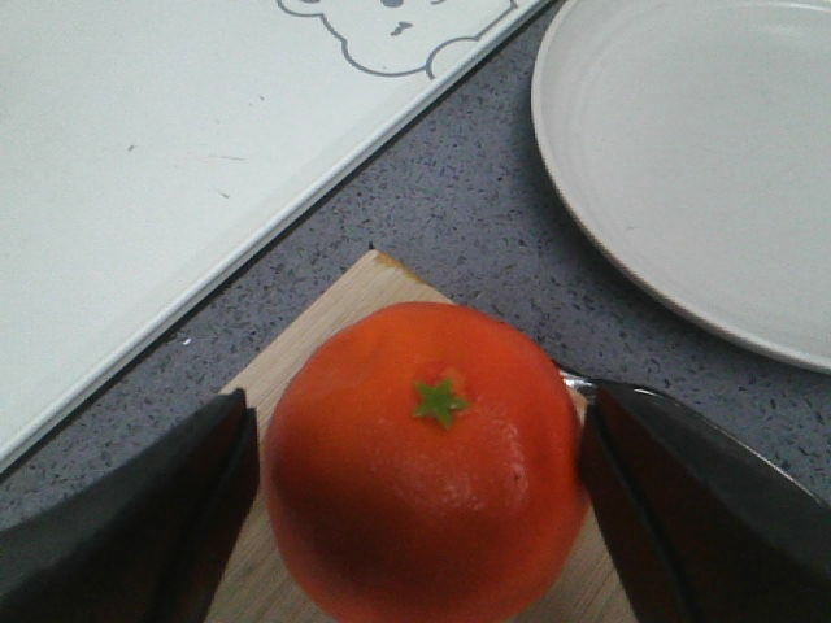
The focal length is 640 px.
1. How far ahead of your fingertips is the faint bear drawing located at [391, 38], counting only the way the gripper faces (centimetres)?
The along-axis distance from the fingertips to the faint bear drawing located at [391, 38] works out to 18.8 centimetres.
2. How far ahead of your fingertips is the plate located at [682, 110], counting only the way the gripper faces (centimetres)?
The along-axis distance from the fingertips to the plate located at [682, 110] works out to 15.0 centimetres.
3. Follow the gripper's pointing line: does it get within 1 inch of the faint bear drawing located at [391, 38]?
No
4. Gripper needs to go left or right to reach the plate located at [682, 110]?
The plate located at [682, 110] lies to the gripper's right.
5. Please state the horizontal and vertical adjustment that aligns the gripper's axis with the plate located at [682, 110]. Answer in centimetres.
The alignment correction needed for the plate located at [682, 110] in the gripper frame is 10.2 centimetres to the right and 4.8 centimetres up.
